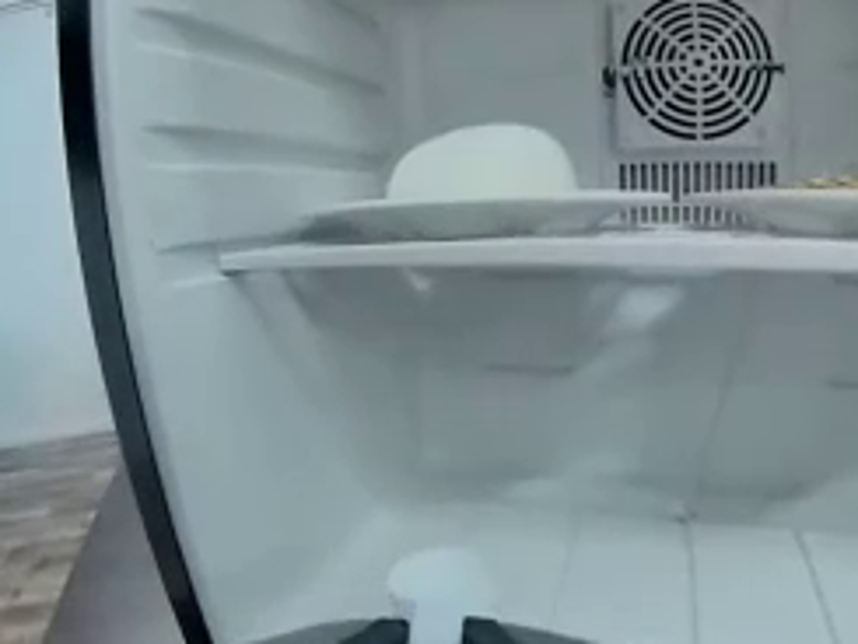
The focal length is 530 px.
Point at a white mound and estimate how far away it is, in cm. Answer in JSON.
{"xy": [481, 169], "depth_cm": 19.2}
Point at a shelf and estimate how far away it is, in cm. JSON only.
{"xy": [730, 257], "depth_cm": 12.6}
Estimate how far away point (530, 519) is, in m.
0.307
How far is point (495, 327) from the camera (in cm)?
33.4
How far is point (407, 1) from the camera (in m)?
0.286
